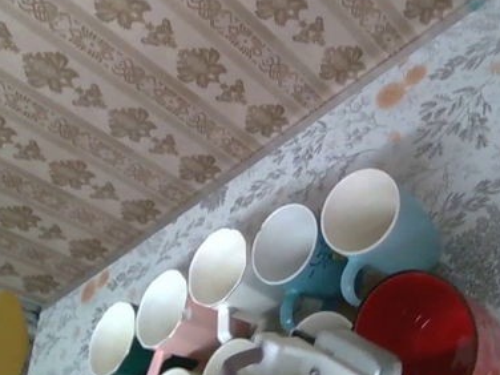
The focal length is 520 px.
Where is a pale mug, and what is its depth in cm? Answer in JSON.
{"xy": [224, 282], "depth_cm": 55.7}
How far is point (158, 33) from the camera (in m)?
0.659
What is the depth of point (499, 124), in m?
0.539
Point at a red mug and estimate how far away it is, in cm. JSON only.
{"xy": [454, 351], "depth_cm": 37.2}
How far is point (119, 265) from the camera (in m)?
0.869
